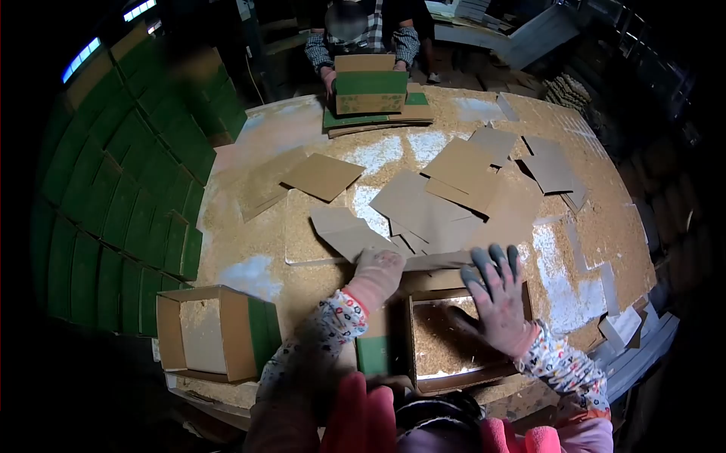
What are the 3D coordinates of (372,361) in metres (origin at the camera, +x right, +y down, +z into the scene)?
(-0.034, 0.322, 0.515)

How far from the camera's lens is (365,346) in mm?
530

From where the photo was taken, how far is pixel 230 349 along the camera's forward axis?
1.083 ft

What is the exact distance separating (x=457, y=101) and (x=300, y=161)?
82.1 cm

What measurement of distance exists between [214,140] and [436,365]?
4.168 ft

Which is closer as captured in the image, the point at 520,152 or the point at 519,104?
the point at 520,152

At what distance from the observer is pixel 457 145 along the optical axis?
864 millimetres

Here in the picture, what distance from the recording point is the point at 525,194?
0.66m

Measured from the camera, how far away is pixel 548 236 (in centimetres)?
74.4

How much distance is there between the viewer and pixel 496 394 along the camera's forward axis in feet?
1.79

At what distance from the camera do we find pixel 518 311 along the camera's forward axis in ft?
0.88

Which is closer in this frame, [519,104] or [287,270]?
[287,270]

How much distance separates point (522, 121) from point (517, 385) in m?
1.14

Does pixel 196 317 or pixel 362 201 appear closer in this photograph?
pixel 196 317

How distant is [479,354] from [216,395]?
2.922 feet

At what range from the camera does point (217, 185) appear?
80.8 centimetres

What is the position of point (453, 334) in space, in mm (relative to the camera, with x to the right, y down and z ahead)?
(155, 235, 484)

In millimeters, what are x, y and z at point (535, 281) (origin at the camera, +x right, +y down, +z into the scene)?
(515, 168, 668)

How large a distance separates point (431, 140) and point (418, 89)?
0.32 m

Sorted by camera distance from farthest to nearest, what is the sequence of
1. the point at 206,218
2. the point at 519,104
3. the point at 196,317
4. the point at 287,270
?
the point at 519,104
the point at 206,218
the point at 287,270
the point at 196,317

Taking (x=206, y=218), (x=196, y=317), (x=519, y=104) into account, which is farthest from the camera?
(x=519, y=104)

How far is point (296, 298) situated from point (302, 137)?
0.68m

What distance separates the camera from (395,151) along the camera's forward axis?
0.85 meters
